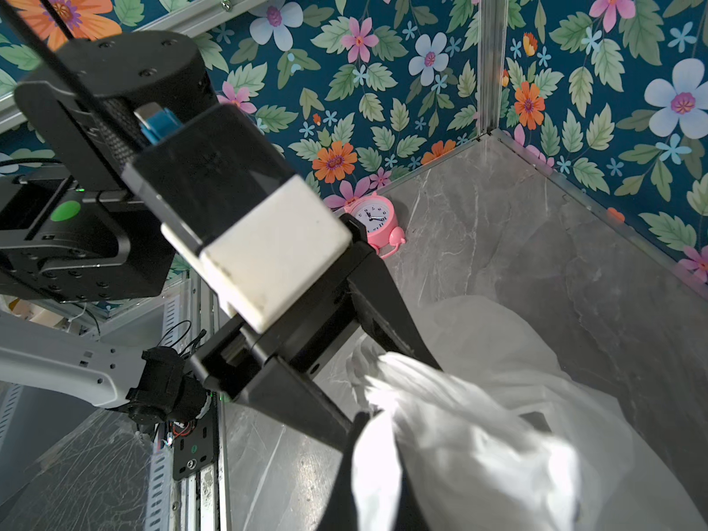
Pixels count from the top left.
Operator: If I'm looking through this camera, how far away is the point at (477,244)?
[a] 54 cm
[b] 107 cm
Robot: [a] 54 cm
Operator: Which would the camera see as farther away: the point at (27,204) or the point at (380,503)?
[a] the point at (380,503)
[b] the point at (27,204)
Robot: [b] the point at (27,204)
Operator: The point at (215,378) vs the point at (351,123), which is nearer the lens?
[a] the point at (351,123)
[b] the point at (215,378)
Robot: [b] the point at (215,378)
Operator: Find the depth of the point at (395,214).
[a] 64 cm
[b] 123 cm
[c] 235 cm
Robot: [a] 64 cm
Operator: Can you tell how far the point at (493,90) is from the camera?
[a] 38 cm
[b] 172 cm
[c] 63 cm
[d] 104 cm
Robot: [c] 63 cm
